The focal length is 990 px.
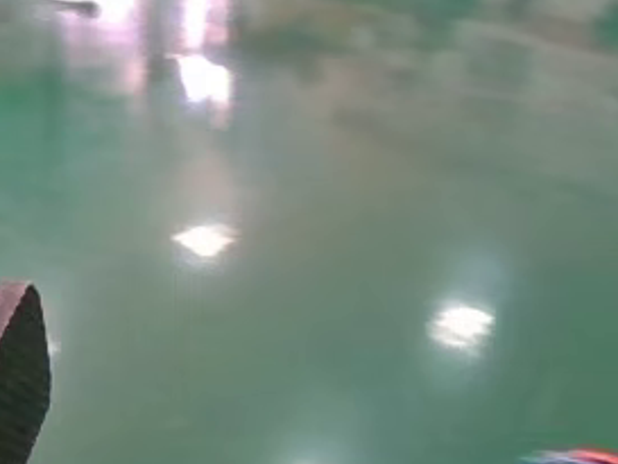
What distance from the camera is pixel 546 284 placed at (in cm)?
243.5

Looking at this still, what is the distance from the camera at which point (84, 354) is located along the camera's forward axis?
210.3 cm

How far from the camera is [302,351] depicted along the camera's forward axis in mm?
2135

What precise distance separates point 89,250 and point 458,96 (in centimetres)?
156.9

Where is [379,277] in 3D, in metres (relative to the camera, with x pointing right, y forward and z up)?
(0.171, 2.417, -0.111)

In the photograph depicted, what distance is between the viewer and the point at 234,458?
1848 mm

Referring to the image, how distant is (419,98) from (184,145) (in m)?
0.89

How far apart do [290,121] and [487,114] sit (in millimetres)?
689

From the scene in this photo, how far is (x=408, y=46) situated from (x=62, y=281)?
2017mm

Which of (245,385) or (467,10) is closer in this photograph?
(245,385)

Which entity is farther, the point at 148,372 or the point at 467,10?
the point at 467,10

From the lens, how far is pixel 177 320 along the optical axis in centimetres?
222.5

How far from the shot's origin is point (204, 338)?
2162 millimetres

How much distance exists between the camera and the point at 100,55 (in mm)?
3605

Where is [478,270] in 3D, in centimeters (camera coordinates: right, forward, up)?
(42.3, 247.2, -9.7)

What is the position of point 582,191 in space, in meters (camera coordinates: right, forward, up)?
(0.805, 2.913, 0.119)

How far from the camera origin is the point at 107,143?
2.97m

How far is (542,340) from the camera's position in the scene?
7.315 feet

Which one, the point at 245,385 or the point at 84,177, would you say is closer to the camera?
the point at 245,385

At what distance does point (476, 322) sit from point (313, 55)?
1.74 m

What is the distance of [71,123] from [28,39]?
0.78m

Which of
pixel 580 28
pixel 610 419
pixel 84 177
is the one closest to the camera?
pixel 610 419

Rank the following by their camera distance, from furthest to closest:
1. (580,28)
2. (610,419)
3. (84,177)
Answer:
(580,28) → (84,177) → (610,419)
